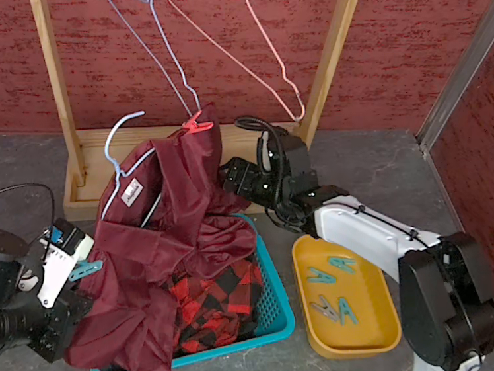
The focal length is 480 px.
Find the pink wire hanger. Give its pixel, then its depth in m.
(297, 92), 0.777 m
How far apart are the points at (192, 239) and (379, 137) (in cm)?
69.6
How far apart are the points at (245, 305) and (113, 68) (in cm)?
61.0
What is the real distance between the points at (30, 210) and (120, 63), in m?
0.396
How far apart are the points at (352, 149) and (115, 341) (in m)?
0.807
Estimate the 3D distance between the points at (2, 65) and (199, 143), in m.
0.613
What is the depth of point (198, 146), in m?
0.719
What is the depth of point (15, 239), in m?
0.480
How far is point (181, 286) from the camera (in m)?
0.860
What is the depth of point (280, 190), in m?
0.768
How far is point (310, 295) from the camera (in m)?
0.961
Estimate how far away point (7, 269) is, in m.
0.442
